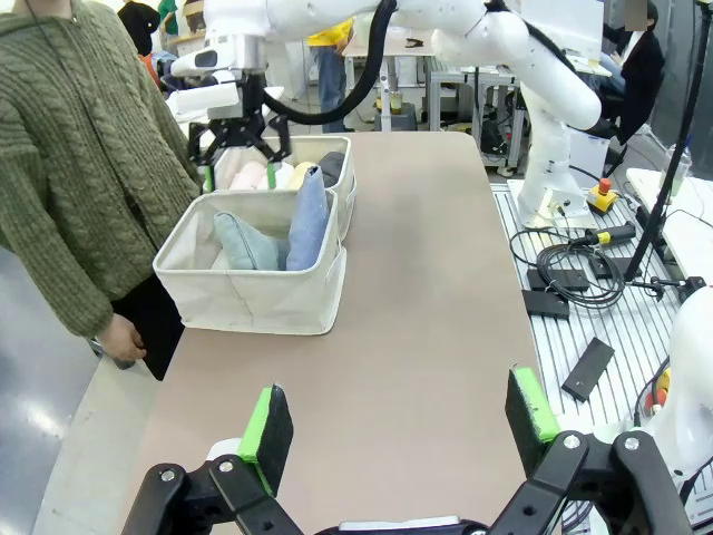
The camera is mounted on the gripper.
Query: Please report the distance between the lens and the boxes at pixel x=251, y=292. Roughly is fine. Tell me briefly.
Result: Estimated at 59cm.
Query: the camera and the surface at x=220, y=254 more than 40cm apart?
Result: Yes.
Query: How far away does the surface at x=456, y=156 sit from the point where this was shot? Roughly is fine. Tell me briefly.
Result: Depth: 104cm.
Query: Checking: how far is the surface at x=675, y=282 from my camera right now? Roughly is fine. Tell me briefly.
Result: Roughly 76cm from the viewpoint.
Query: Which is closer to the camera if you compare the surface at x=443, y=171 and the surface at x=501, y=377? Tell me briefly.
Result: The surface at x=501, y=377 is closer.
Query: how about the surface at x=295, y=245, is it farther than 30cm from the camera
Result: Yes.
